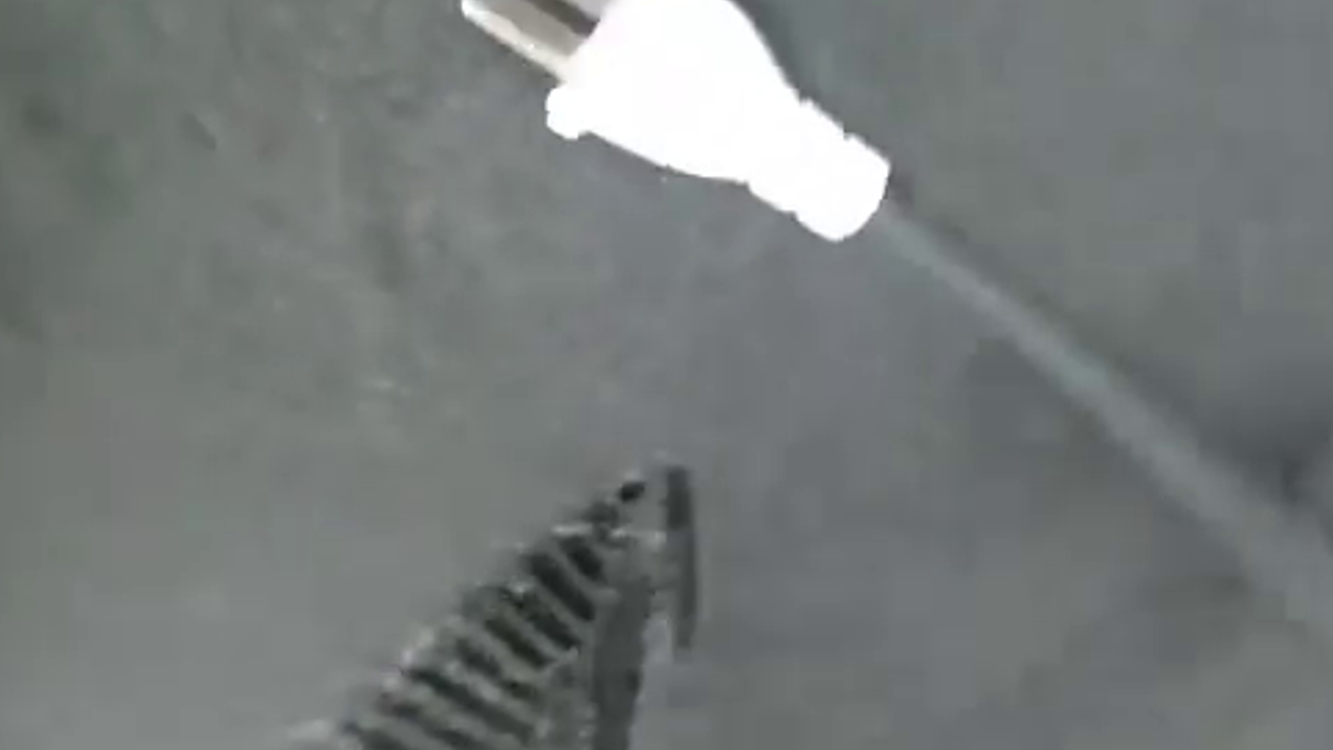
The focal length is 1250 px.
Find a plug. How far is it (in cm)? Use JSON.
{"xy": [673, 78], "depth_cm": 15.3}
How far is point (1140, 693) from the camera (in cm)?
20.1
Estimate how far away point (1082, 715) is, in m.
0.204
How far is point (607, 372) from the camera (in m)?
0.177
